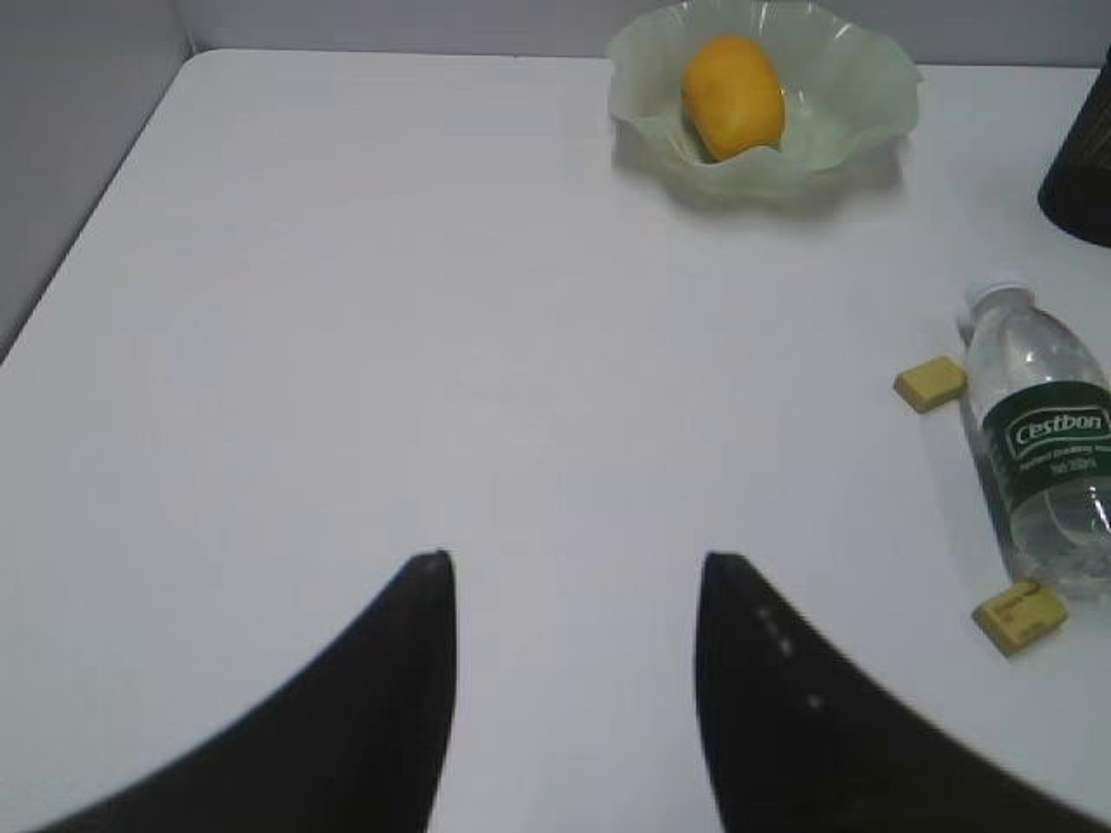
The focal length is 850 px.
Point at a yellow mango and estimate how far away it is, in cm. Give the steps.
Position in the image: (735, 104)
Endpoints: (686, 107), (779, 82)
Size in the image = sqrt((779 - 686)**2 + (107 - 82)**2) = 96 px
True size ~ 6.2 cm
Depth = focal length * true size / size in the image = 850 * 6.2 / 96 = 54.9 cm
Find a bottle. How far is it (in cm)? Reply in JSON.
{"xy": [1038, 398], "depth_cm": 38.6}
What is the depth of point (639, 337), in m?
0.479
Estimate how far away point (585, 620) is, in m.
0.368
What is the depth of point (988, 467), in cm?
42.2
